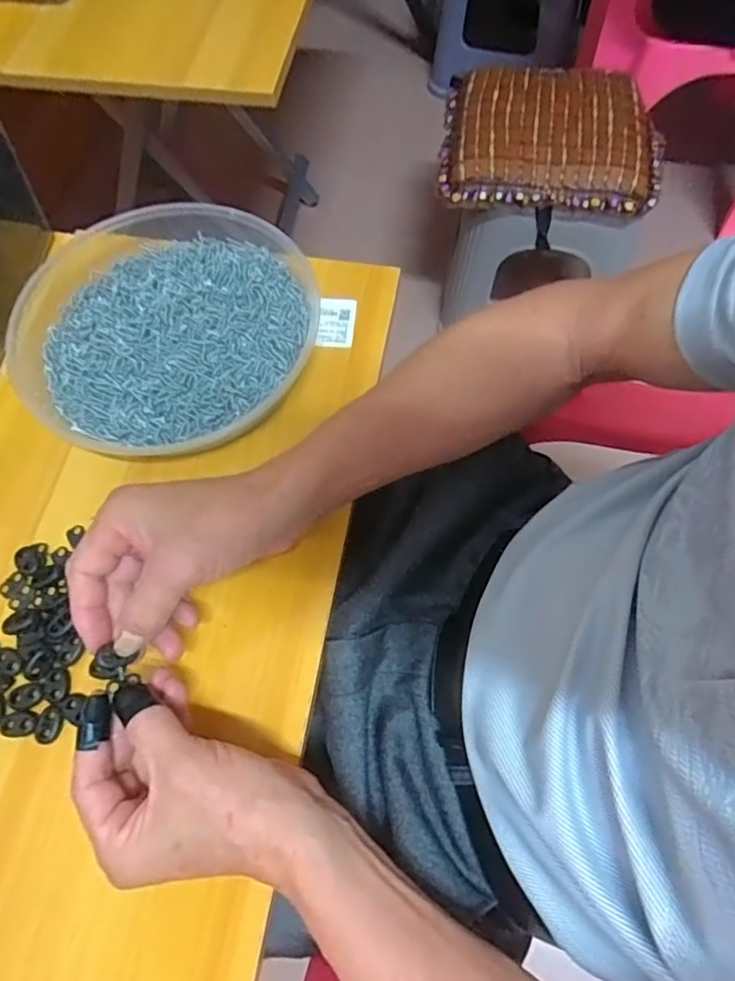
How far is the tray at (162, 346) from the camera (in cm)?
45.3
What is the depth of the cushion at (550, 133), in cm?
82.2
